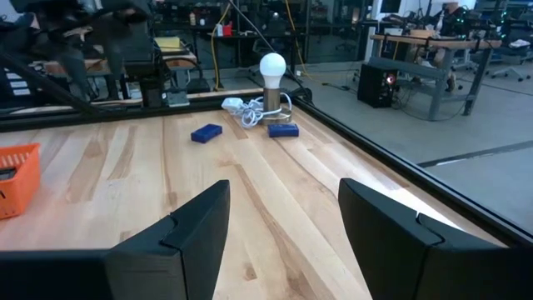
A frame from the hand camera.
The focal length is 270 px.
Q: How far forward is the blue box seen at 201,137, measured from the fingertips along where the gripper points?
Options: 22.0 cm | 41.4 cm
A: 41.4 cm
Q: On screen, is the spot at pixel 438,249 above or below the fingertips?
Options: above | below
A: below
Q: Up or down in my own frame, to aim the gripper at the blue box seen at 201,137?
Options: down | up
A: down
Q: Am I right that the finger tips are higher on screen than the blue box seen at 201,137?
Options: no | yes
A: no
